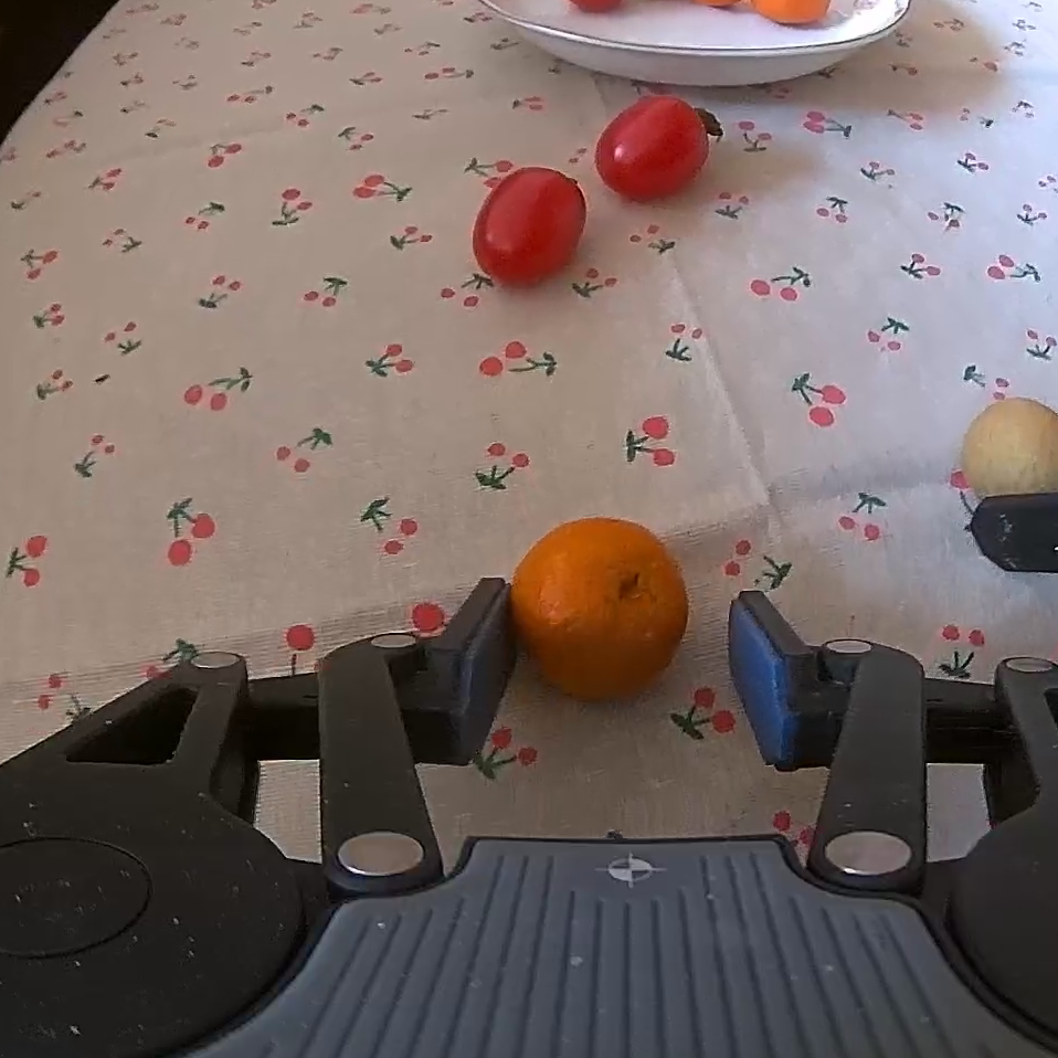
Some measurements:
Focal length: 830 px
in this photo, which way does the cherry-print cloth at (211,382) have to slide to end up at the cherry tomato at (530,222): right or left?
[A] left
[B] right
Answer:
B
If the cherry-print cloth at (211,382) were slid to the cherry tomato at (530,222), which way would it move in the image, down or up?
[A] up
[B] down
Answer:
A
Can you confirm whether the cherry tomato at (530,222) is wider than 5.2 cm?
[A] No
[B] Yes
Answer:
A
